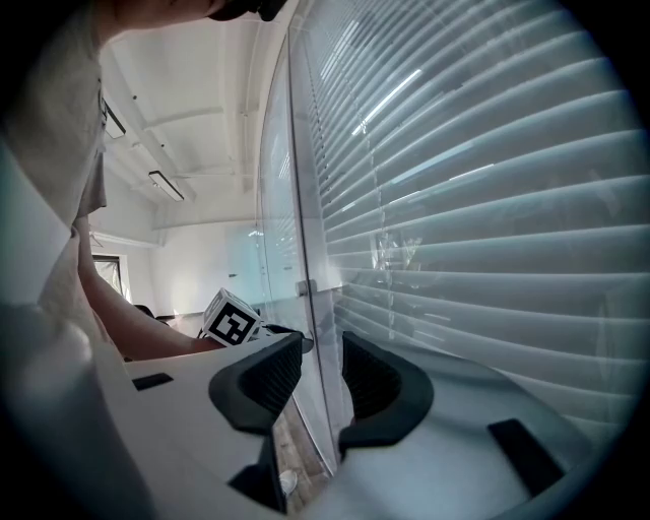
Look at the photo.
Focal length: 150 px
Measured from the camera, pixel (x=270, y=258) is 108 cm away.
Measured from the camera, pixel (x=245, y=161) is 293 cm away.
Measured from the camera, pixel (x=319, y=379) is 31 cm away.
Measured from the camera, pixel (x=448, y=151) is 8 cm away.
